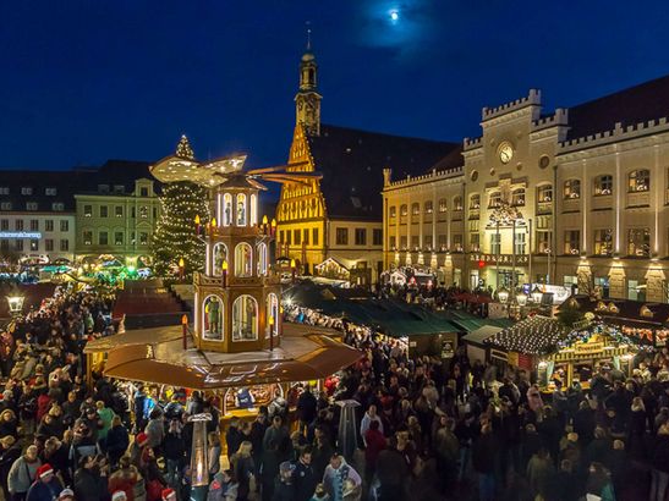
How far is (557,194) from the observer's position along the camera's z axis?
32876mm

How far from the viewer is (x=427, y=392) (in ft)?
38.4

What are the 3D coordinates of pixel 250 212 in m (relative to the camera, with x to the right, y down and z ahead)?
(-2.33, -1.06, 14.83)

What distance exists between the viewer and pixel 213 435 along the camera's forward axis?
8778 millimetres

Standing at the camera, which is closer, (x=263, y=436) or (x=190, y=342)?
(x=263, y=436)

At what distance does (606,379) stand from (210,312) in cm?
1011

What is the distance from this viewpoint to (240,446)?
346 inches

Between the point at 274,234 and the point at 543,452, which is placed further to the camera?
the point at 274,234

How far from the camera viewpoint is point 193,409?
35.7ft

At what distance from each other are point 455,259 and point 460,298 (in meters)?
13.5

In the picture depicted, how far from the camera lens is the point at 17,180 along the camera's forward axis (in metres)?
59.6

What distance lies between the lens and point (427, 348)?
61.4 feet

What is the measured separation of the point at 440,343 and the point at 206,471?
38.8 feet

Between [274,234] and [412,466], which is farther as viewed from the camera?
[274,234]

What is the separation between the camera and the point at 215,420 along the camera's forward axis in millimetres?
10804

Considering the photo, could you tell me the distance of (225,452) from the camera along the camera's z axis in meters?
12.4

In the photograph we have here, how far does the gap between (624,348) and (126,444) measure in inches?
546

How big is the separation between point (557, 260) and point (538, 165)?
610cm

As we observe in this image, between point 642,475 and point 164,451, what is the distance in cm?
764

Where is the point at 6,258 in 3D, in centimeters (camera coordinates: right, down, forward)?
(-3273, 79, 5346)

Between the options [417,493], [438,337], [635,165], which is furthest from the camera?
[635,165]

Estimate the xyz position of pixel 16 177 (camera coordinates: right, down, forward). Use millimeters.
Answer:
(-35451, -8114, 59703)

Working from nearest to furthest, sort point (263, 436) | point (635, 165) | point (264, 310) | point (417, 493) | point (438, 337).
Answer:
point (417, 493)
point (263, 436)
point (264, 310)
point (438, 337)
point (635, 165)
